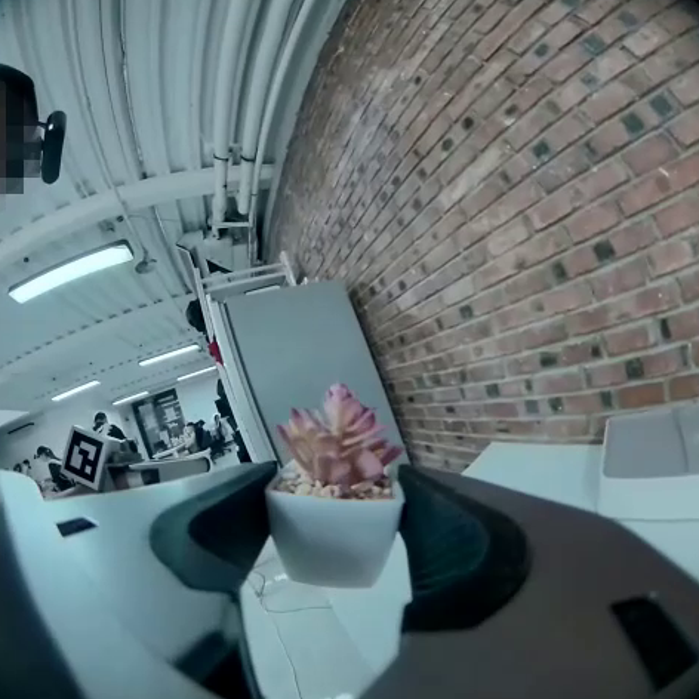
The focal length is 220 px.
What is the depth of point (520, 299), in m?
0.433
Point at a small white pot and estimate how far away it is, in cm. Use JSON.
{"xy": [330, 542], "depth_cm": 7.4}
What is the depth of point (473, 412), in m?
0.636
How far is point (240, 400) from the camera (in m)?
0.689
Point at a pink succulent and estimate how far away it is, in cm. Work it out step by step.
Location: (341, 447)
Opposite edges: (303, 469), (374, 415)
Apparent size = sqrt((374 - 303)**2 + (469 - 415)**2) = 89 px
Physical size ~ 3.7 cm
Distance from the camera = focal length * physical size / apparent size = 220 * 3.7 / 89 = 9.1 cm
